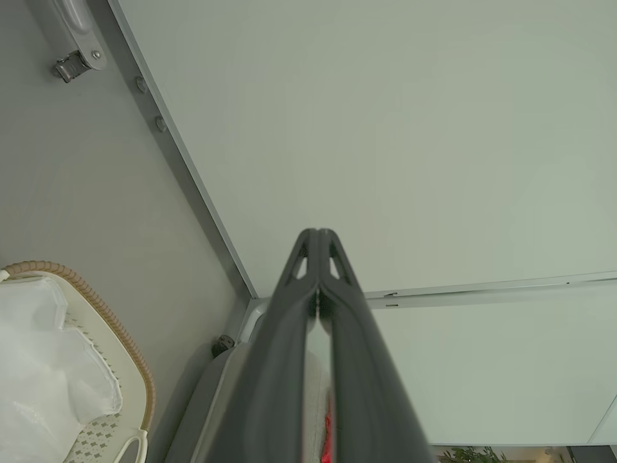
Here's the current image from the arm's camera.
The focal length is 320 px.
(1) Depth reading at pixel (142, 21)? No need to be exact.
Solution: Approx. 56 cm.
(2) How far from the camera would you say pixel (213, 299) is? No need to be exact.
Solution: Approx. 88 cm.
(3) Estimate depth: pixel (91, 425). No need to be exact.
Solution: Approx. 44 cm.
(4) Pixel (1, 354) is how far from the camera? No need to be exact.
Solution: Approx. 35 cm.
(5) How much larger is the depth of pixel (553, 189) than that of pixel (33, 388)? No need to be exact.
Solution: Approx. 25 cm.
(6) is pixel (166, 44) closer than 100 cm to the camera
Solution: Yes.
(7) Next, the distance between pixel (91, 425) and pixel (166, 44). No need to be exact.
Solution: Approx. 66 cm.
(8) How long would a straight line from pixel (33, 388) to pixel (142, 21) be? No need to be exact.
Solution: Approx. 62 cm.
